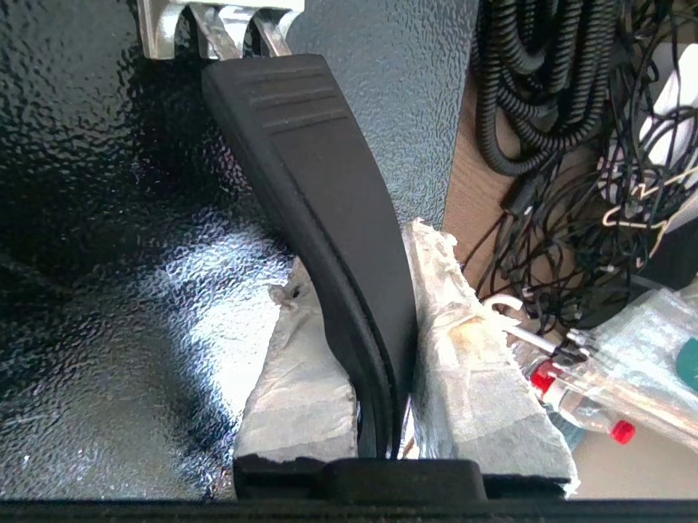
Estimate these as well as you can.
depth from camera for the spot at pixel (122,136)
Measure in mm. Digits only. 196
depth from camera for the spot at pixel (76,345)
Measure in mm. Digits only. 220
depth from camera for the spot at pixel (626,271)
Measure in mm. Digits only. 827
depth from camera for the spot at pixel (37,179)
Measure in mm. Digits only. 182
